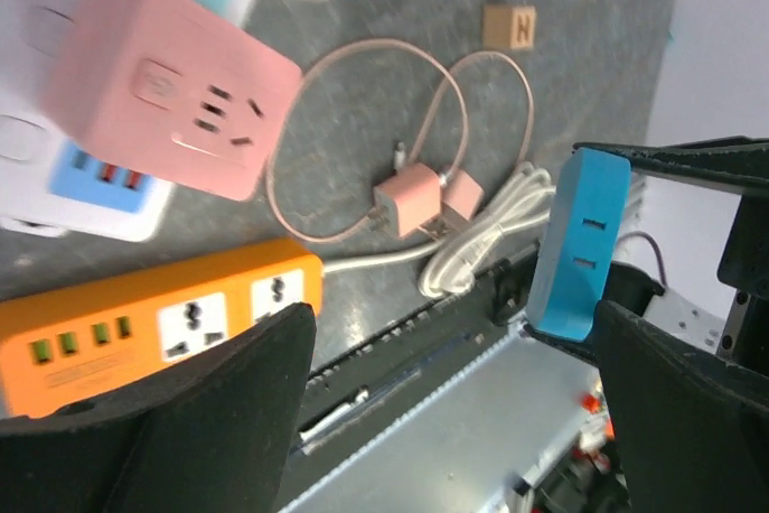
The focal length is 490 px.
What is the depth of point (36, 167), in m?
0.185
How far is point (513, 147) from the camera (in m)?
0.479
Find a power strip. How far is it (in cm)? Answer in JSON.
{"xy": [78, 338], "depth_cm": 21.8}
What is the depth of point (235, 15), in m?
0.219
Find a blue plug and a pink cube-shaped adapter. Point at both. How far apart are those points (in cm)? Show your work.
Blue plug: at (577, 250), depth ≈ 15.2 cm
Pink cube-shaped adapter: at (171, 92), depth ≈ 15.7 cm
Gap across the image ≈ 14.1 cm
Depth gap = 15.7 - 15.2 = 0.5 cm
Straight-line distance = √(gap across the image² + depth gap²) = √(14.1² + 0.5²) = 14.1 cm
